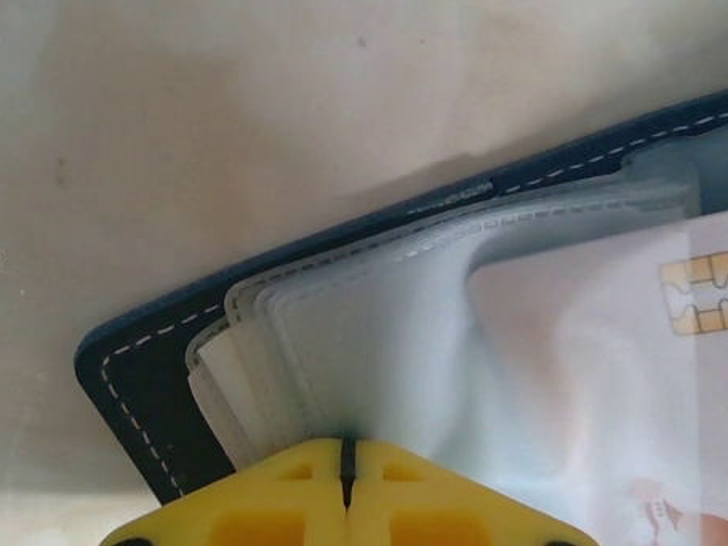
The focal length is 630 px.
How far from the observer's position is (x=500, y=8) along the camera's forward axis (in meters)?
0.074

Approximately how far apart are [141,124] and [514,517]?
0.199ft

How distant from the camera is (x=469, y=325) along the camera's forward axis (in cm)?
8.8

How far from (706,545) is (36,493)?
0.336 feet

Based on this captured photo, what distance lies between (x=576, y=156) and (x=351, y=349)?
4.0cm

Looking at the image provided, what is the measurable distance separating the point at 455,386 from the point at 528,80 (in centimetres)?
4.2

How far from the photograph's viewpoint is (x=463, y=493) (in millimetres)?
76

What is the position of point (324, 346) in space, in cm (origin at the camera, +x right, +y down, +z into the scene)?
(-0.5, 1.0, 8.4)

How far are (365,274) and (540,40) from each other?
36 millimetres

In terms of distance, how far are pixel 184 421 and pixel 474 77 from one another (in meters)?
0.061

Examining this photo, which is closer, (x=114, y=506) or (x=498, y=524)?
(x=498, y=524)

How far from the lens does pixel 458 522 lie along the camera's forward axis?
7.3cm

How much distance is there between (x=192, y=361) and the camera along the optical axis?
3.32 inches

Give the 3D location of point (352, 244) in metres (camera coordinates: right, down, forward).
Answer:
(-0.002, -0.004, 0.083)

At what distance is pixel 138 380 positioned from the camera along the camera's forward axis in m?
0.085

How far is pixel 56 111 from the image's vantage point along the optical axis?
0.068 m

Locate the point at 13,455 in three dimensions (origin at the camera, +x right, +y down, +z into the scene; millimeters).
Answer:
(-49, 25, 87)

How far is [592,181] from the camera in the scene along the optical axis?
0.085 metres

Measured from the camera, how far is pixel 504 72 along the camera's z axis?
7.8 centimetres

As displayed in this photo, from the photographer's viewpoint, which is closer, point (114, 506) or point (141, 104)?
point (141, 104)
